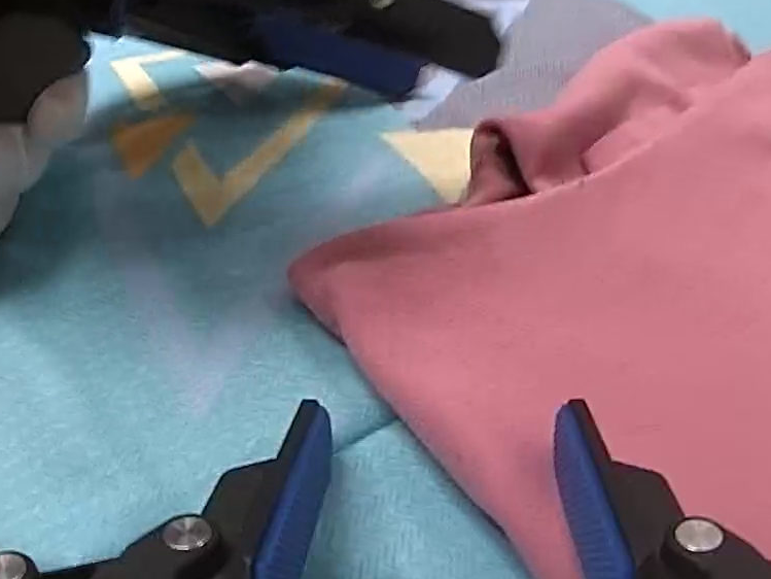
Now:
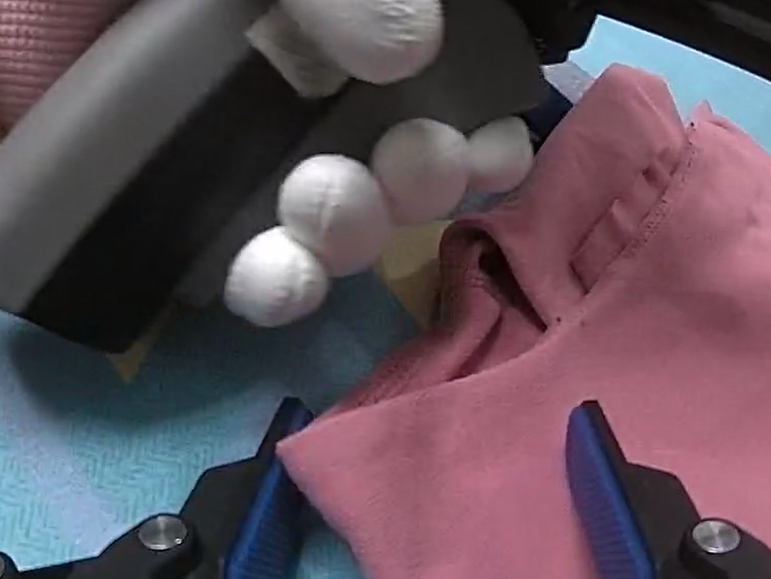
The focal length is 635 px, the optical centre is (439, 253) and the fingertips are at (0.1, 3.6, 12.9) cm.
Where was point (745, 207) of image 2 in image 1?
out of view
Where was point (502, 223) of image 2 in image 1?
[517, 124]
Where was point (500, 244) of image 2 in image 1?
[511, 142]
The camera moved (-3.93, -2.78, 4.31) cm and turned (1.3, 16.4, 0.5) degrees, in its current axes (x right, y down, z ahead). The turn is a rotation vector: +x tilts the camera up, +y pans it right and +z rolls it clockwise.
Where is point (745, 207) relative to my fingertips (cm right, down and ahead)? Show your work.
In image 1: out of view, so can't triangulate
Estimated depth: about 22.1 cm
Right of the camera: about 11.6 cm
Down from the camera: about -1.7 cm
Offset = (right, down, depth) - fingertips = (11.6, -1.7, 22.1) - (0.1, 3.6, 12.9) = (11.5, -5.3, 9.2) cm
Would the fingertips close on that exact spot? no
